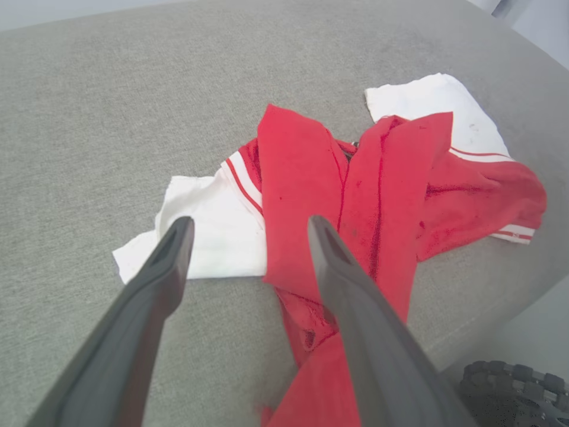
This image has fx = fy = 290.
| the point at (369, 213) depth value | 19.6 cm |
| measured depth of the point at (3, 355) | 15.6 cm |
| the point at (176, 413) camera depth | 16.7 cm |
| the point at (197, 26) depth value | 33.4 cm |
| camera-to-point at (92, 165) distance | 21.6 cm |
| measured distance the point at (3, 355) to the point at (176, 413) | 10.9 cm |
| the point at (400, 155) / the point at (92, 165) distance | 23.4 cm |
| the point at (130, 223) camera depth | 20.2 cm |
